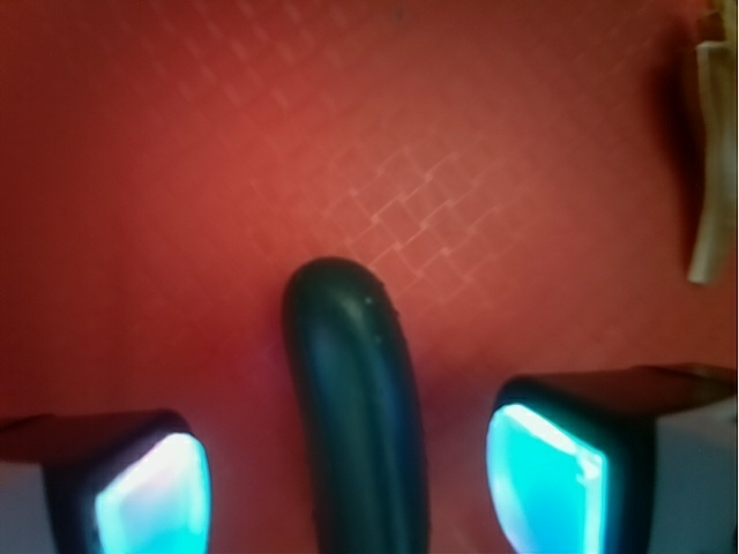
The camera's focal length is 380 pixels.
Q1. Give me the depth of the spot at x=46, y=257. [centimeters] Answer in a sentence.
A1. In this image, the depth of the spot at x=46, y=257 is roughly 10.1 centimeters.

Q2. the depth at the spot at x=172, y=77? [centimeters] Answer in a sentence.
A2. The distance between the lens and the spot at x=172, y=77 is 10.0 centimeters.

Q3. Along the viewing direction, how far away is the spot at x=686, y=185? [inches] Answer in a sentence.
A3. Seen from the camera, the spot at x=686, y=185 lies at a depth of 4.2 inches.

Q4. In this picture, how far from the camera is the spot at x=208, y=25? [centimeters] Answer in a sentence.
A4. The spot at x=208, y=25 sits 9.9 centimeters from the camera.

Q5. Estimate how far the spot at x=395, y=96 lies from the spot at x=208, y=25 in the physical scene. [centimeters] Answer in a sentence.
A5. The straight-line distance between the spot at x=208, y=25 and the spot at x=395, y=96 is 5.5 centimeters.

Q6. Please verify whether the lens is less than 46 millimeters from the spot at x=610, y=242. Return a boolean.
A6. false

